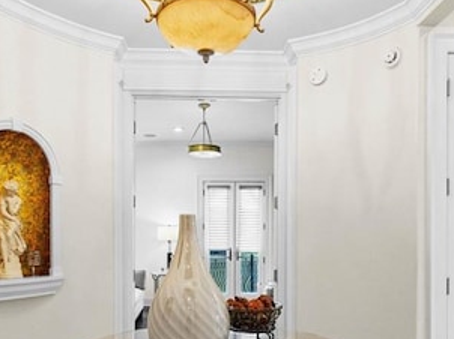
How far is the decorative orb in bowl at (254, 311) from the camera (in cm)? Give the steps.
Edges: (228, 312), (281, 312)
Real size ≈ 21.1 cm
Size in the image = 281 − 228 = 53 px
Focal length ≈ 460 px
Depth = focal length × real size ÷ size in the image = 460 × 21.1 ÷ 53 = 183.1 cm
